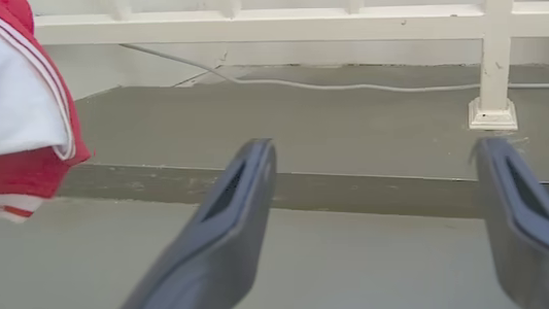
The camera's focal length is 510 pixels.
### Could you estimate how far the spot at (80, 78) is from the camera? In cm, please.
106.2cm

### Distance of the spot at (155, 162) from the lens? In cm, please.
84.7cm

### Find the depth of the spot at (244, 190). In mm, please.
95mm

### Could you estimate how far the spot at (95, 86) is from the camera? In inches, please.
42.6in

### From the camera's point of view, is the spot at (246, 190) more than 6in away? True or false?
False

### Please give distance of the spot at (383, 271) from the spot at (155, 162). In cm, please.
40.4cm

